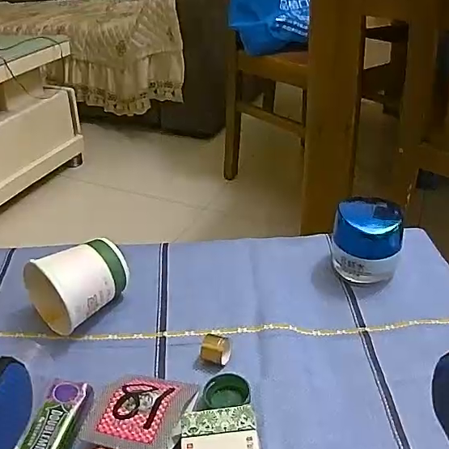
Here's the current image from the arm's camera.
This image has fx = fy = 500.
Input: Which direction, right or left, gets the green bottle cap at <226, 391> over to the blue-lidded jar?
Output: Right.
Input: In this wrist-camera shot, is the green bottle cap at <226, 391> to the right or the left of the blue striped cloth at <306, 424>?
Output: Left.
Input: Does the blue-lidded jar span less than 2 inches in width? Write 1 for yes and 0 for no.
Output: 0
Input: Judging by the image, which way, down or up, should the blue-lidded jar go to reach the green bottle cap at <226, 391>?
Output: Down.
Input: To get to the blue striped cloth at <306, 424>, what vertical direction in the photo does the blue-lidded jar need to move in?
Output: Down.
